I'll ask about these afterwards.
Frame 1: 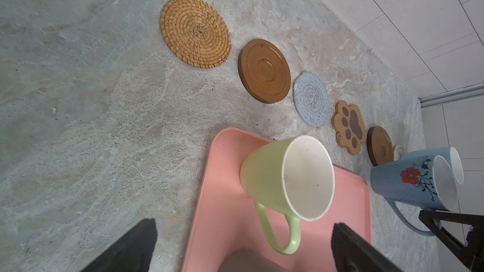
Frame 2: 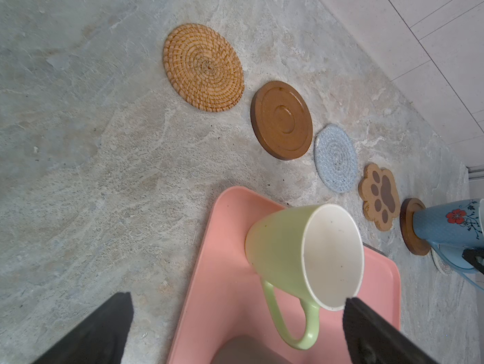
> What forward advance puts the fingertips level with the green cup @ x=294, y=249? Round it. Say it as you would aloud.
eight centimetres
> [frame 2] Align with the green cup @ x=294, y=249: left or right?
right
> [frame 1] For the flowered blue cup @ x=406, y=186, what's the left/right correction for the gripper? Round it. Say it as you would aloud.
right twenty-nine centimetres
